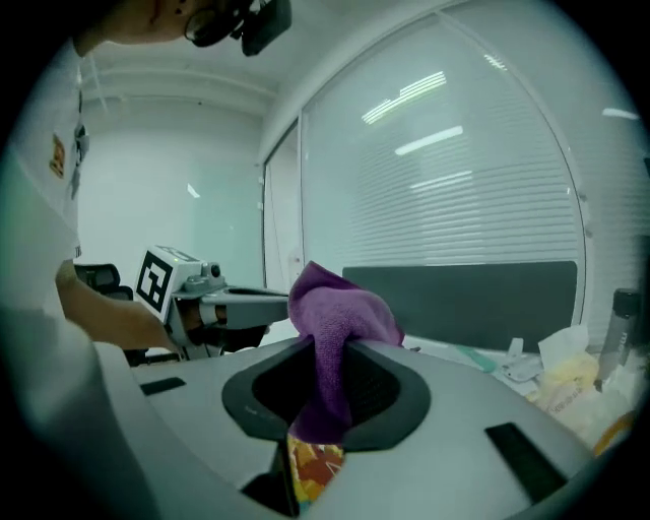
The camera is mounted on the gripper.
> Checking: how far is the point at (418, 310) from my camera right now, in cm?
Approx. 44.8 cm
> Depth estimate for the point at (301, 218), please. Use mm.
Approx. 1024 mm
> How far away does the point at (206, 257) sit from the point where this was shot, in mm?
Approx. 1460 mm
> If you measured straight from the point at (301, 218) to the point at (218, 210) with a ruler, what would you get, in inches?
Approx. 49.0 in
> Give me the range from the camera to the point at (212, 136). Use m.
Approx. 1.405 m
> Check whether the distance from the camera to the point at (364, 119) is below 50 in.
Yep
